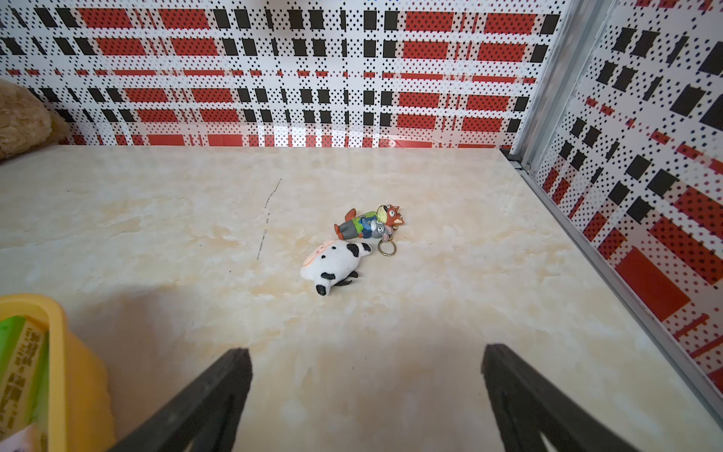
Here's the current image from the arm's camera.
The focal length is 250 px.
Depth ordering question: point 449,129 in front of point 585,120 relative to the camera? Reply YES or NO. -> NO
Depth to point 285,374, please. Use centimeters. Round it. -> About 19 centimeters
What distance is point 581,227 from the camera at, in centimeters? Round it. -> About 36 centimeters
